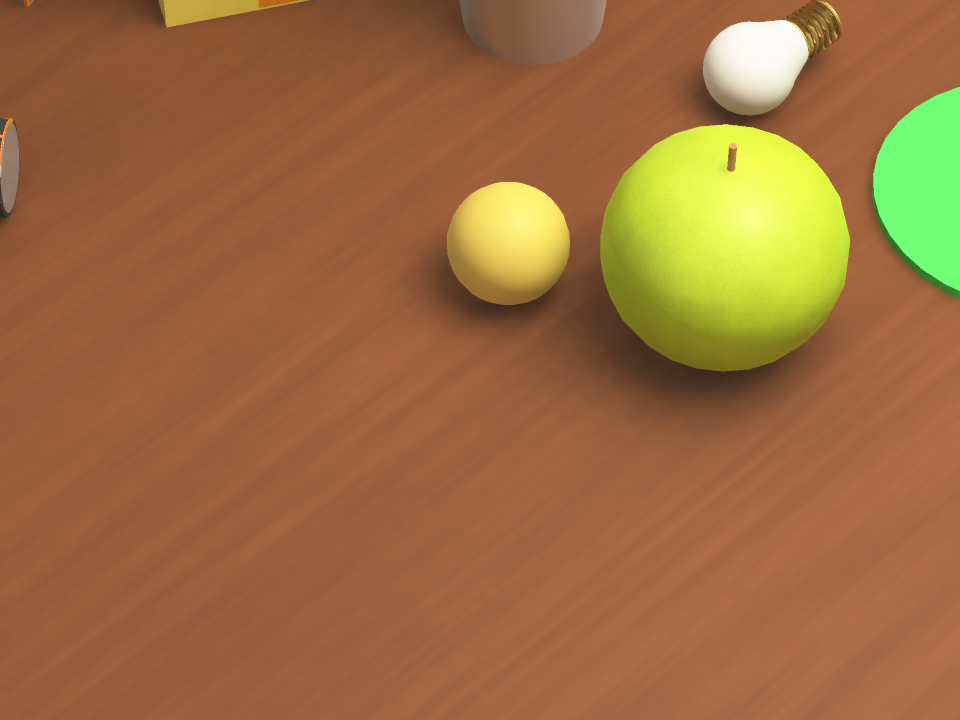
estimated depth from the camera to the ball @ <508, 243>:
100.6 centimeters
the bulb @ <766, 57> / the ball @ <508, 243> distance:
12.5 centimeters
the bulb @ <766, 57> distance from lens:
106.8 centimeters
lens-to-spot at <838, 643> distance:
95.0 centimeters
